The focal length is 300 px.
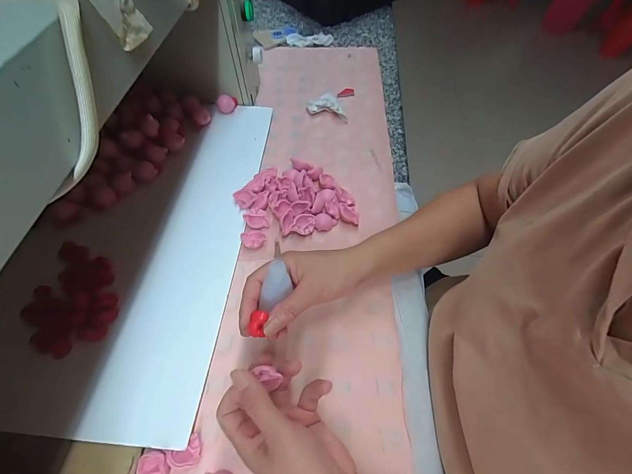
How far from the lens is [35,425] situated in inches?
11.30

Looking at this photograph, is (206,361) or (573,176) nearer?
(573,176)

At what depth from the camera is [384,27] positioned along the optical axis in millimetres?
757

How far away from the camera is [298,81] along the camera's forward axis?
0.63 m

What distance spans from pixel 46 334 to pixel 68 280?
64mm

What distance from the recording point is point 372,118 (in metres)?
0.55

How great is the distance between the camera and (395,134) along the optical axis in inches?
21.05

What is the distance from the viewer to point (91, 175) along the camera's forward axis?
433 mm

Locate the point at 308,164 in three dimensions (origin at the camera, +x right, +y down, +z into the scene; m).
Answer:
(-0.012, -0.116, 0.475)

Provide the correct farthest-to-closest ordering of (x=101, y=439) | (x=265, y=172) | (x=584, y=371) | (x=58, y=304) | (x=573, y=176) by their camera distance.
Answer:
(x=265, y=172) → (x=58, y=304) → (x=101, y=439) → (x=573, y=176) → (x=584, y=371)

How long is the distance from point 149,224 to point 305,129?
31.0 centimetres

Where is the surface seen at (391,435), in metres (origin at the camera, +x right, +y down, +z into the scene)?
(0.074, 0.195, 0.292)

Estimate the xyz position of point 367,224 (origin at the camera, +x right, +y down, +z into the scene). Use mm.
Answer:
(73, -18, 422)

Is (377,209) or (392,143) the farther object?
(392,143)

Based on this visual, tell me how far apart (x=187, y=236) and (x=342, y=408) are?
31.1 cm

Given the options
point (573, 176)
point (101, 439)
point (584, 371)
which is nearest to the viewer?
point (584, 371)

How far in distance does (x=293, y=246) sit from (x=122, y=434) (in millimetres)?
266

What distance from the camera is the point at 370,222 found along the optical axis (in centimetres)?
42.2

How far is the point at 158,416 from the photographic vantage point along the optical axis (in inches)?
11.79

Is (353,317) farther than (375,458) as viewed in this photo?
Yes

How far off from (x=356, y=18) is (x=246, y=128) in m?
0.51

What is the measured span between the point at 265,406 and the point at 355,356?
0.13m

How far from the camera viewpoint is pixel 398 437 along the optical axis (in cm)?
29.2
